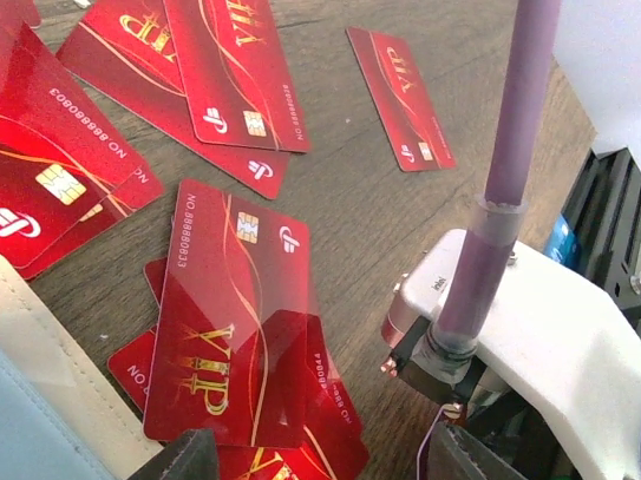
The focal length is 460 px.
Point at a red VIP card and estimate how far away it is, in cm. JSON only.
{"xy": [228, 372], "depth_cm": 14.7}
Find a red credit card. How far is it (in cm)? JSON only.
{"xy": [385, 58], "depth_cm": 26.2}
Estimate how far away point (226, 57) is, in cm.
18.7
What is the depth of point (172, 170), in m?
0.16
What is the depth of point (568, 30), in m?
0.48
